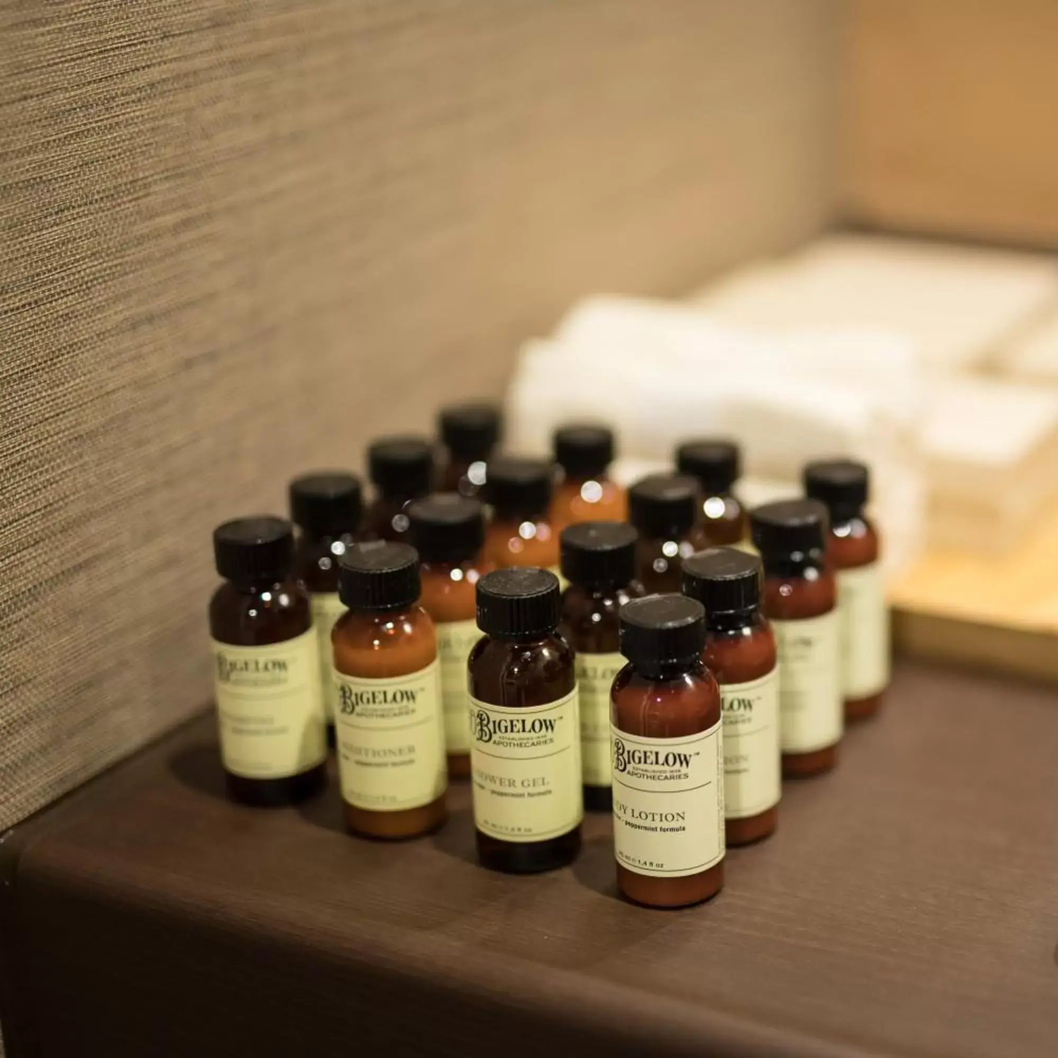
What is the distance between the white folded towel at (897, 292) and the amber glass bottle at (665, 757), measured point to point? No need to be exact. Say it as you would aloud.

Forty-five centimetres

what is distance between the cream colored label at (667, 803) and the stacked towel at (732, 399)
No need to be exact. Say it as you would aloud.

Twenty-two centimetres

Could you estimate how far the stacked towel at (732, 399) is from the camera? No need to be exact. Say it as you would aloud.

Ninety-two centimetres

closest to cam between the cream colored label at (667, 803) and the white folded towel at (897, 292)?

The cream colored label

